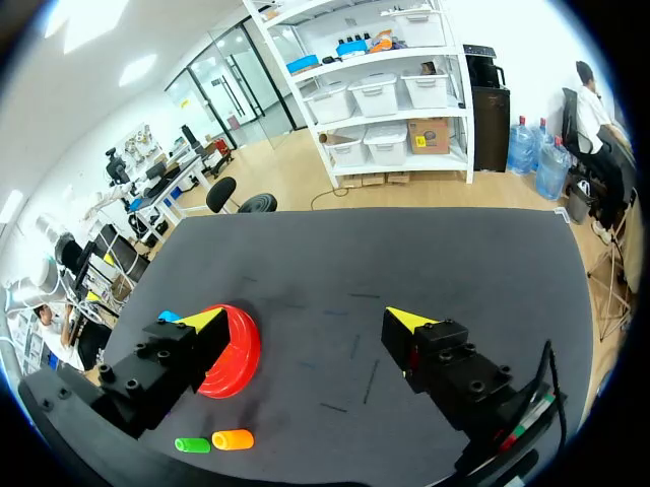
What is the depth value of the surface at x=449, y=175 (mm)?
approx. 1356 millimeters

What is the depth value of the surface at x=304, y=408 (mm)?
approx. 206 millimeters

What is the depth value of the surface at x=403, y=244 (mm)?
approx. 320 millimeters

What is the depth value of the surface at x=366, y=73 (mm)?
approx. 1261 millimeters

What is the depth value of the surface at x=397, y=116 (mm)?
approx. 1087 millimeters

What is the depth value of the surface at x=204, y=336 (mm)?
approx. 81 millimeters

